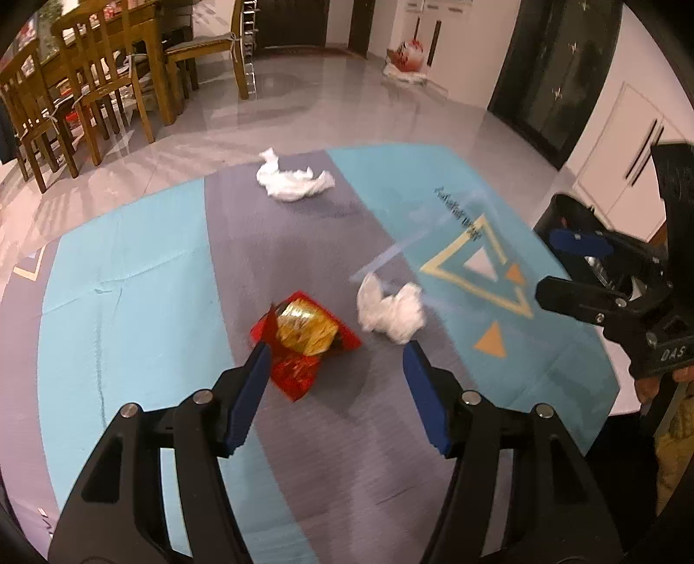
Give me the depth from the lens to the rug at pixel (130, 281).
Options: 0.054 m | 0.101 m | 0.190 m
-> 0.190 m
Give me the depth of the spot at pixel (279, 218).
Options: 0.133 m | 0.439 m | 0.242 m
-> 0.242 m
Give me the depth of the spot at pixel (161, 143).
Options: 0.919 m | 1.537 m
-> 0.919 m
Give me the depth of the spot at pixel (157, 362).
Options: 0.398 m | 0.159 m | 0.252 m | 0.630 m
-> 0.159 m
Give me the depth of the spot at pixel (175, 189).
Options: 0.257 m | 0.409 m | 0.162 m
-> 0.257 m
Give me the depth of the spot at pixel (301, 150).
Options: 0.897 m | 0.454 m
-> 0.897 m
